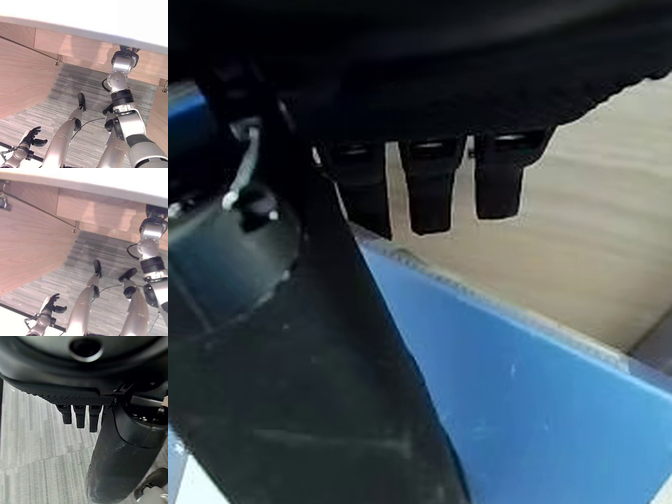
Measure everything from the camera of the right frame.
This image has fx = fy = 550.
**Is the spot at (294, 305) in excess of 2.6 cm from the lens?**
yep

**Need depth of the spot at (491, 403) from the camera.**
approximately 12.5 cm

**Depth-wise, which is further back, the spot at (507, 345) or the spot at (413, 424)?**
the spot at (507, 345)

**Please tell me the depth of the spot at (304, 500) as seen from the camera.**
approximately 7.0 cm

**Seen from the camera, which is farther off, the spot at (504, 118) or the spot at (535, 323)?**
the spot at (535, 323)

